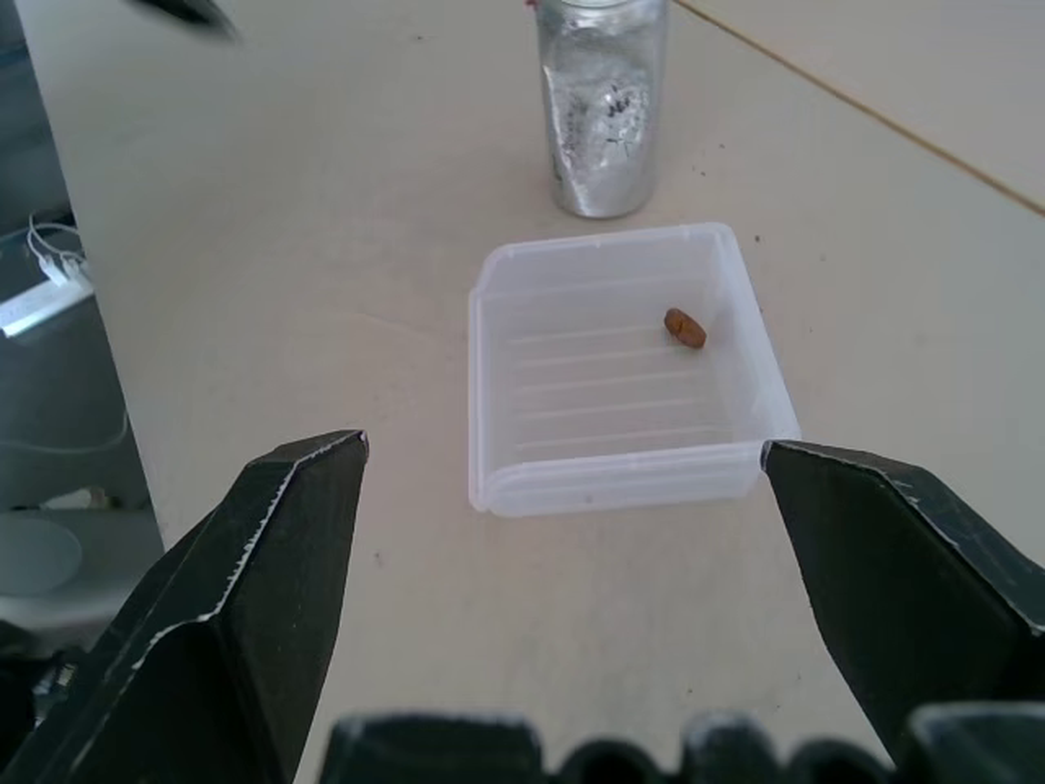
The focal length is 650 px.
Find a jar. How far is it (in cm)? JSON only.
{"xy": [604, 48], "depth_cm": 25.5}
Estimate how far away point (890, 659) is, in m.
0.074
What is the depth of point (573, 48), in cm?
25.6
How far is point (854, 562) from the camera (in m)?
0.080
